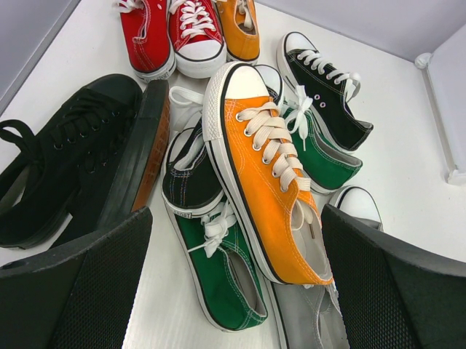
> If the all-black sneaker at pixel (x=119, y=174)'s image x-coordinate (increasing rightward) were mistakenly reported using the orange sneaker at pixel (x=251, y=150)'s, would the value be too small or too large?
Too large.
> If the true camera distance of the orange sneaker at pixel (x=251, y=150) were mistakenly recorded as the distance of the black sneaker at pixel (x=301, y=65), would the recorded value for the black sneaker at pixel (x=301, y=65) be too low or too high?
Too low.
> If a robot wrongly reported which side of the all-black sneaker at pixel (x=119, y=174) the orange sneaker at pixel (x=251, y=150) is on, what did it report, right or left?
Left.
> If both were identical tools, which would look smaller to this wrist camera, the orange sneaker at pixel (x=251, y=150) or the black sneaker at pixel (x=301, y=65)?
The black sneaker.
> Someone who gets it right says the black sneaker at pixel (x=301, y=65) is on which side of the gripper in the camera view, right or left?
Right.
